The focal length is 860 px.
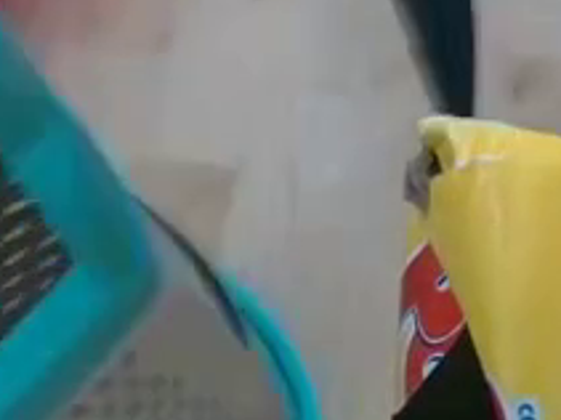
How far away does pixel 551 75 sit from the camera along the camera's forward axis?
0.385 metres

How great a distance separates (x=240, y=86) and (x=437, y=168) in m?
0.316

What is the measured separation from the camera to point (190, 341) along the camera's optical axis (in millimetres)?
208

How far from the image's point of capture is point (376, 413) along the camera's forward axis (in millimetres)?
335

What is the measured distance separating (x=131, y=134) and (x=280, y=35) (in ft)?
0.263

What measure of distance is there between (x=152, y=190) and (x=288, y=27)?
0.098 m

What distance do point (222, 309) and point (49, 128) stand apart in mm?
107

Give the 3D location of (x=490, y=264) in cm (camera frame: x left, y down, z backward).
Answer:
(-1.9, 0.5, -7.8)

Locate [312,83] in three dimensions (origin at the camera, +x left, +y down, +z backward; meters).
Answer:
(-0.016, -0.057, -0.396)

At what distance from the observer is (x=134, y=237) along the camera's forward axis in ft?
0.553

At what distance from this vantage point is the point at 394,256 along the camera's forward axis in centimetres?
35.9

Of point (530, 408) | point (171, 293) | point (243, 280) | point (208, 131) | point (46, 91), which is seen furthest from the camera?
point (208, 131)

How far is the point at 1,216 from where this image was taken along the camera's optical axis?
0.154 m

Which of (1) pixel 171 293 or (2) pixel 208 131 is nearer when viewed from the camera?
(1) pixel 171 293

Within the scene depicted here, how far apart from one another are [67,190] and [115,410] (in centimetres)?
6.0

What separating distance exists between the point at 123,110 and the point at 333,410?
0.532 feet

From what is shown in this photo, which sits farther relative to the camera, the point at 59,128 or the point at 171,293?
the point at 171,293

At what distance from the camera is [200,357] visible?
8.57 inches

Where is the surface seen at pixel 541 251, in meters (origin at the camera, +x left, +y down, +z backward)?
(-0.024, 0.004, -0.077)

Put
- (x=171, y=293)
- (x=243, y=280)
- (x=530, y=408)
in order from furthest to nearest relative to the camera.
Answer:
(x=243, y=280)
(x=171, y=293)
(x=530, y=408)

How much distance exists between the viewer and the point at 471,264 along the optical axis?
8.0 cm

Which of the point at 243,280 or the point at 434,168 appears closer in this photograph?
the point at 434,168

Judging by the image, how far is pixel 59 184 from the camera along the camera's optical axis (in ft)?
0.504
